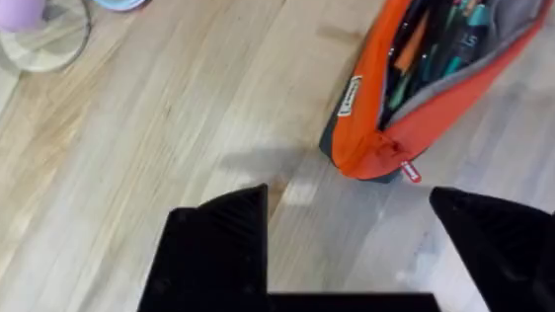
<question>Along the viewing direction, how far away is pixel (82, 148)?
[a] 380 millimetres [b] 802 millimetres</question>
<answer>a</answer>
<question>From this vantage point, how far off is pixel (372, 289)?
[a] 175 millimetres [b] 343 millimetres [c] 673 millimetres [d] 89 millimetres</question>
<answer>b</answer>
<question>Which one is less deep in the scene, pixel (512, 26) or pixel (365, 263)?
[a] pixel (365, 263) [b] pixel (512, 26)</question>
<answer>b</answer>
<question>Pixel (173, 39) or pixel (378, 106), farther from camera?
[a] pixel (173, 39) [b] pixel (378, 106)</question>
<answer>a</answer>
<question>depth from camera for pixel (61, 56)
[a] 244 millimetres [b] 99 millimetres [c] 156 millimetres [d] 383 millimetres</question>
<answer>d</answer>
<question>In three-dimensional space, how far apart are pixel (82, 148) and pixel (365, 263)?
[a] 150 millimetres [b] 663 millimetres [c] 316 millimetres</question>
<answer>c</answer>
